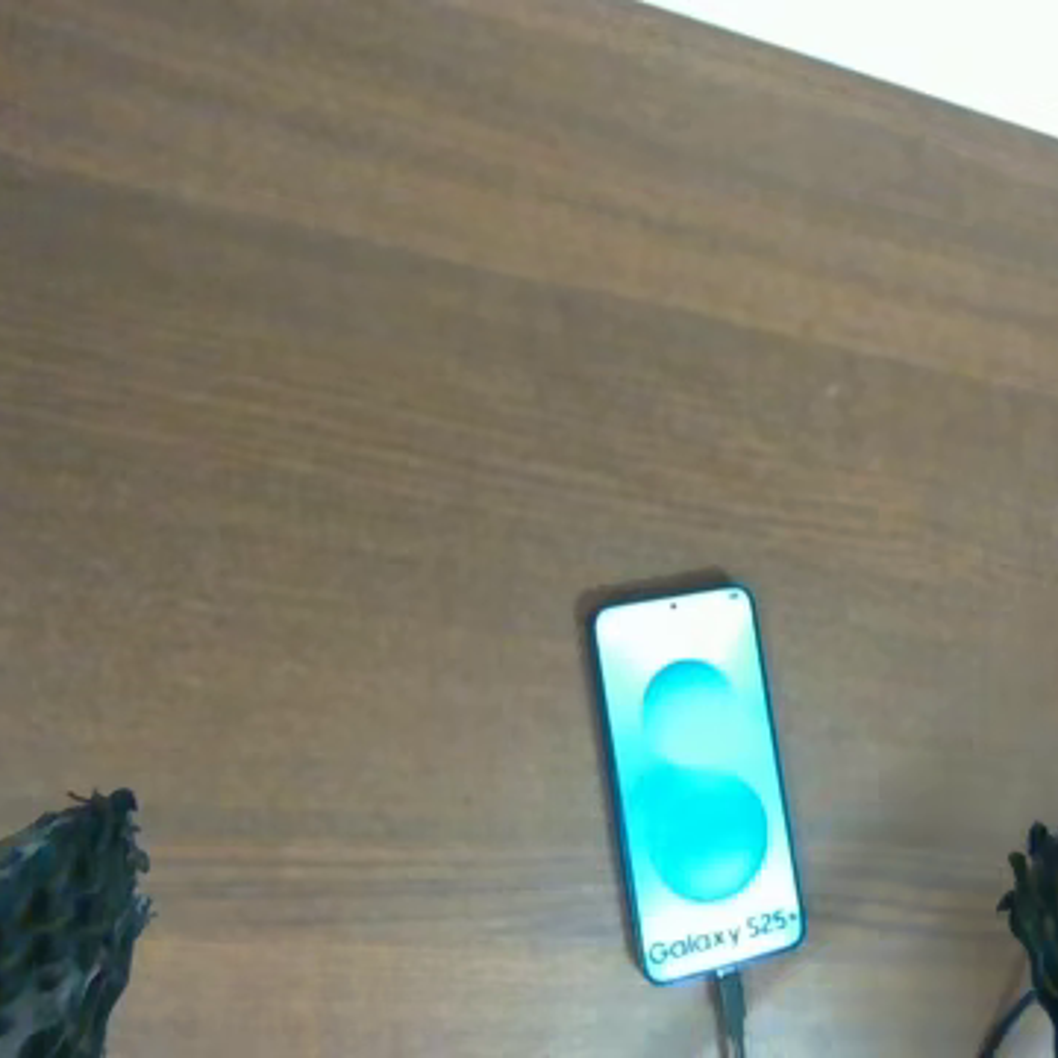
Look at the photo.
- Is it false that the phone sits left of the photo's centre? Answer in JSON.
- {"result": "yes"}
- Would the phone appear on the right or left if this photo were shown mirrored? Answer in JSON.
- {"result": "left"}
